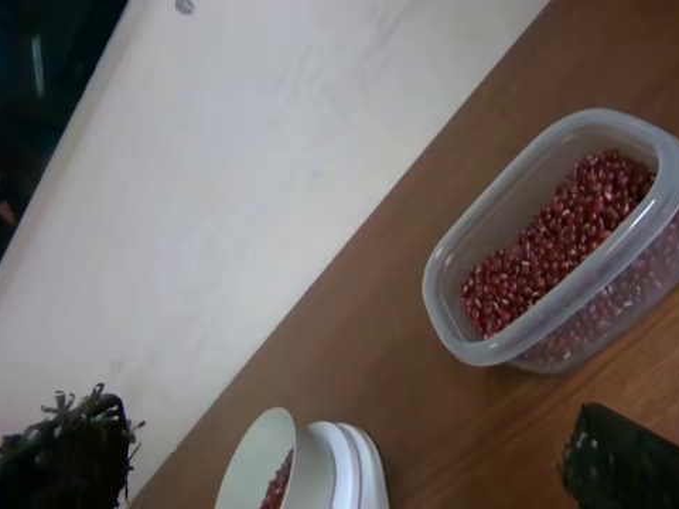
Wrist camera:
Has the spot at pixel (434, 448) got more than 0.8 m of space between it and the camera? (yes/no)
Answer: no
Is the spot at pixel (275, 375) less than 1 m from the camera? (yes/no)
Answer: yes
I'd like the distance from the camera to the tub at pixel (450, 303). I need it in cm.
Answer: roughly 30.8 cm
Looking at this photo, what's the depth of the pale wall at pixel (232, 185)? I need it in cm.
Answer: roughly 63.0 cm
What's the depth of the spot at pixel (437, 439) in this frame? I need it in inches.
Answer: roughly 13.3 in
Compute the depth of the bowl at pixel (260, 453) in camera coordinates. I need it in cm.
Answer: roughly 41.0 cm
